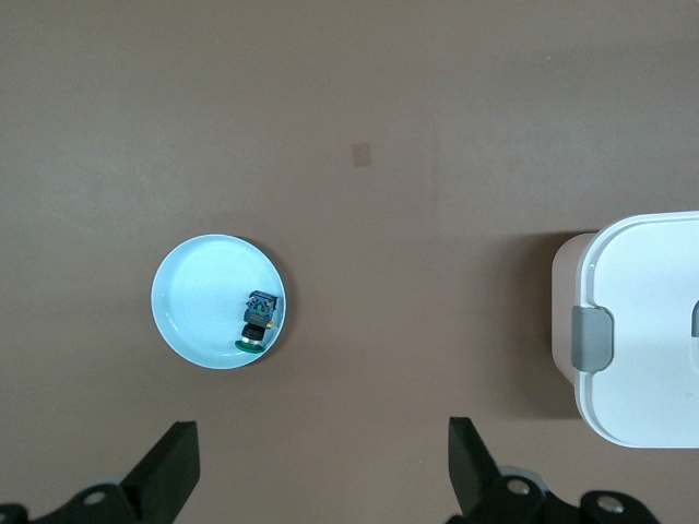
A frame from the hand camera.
Input: For this image, determine the depth of the pale blue round plate seen at <192, 301>. Reply in plain English.
Output: Seen from the camera, the pale blue round plate seen at <192, 301> lies at a depth of 58.7 centimetres.
Input: What's the depth of the surface at <481, 158> in this frame? Reply in plain English.
Output: The surface at <481, 158> is at a depth of 54.8 centimetres.
Input: is the surface at <628, 235> nearer to camera compared to the surface at <565, 475>
True or false?
Output: true
Input: Find the depth of the surface at <663, 151>. Reply in plain English.
Output: Judging by eye, the surface at <663, 151> is 53.4 centimetres from the camera.
Input: Find the depth of the surface at <178, 55>. Reply in plain English.
Output: The distance between the camera and the surface at <178, 55> comes out to 55.6 centimetres.
Input: Tell me the distance from the camera to the surface at <341, 432>. Reply in plain English.
Output: In this image, the depth of the surface at <341, 432> is roughly 59.6 centimetres.
Input: Estimate the distance from the camera to the surface at <167, 152>. Reply in plain English.
Output: The picture puts the surface at <167, 152> at a depth of 57.0 centimetres.
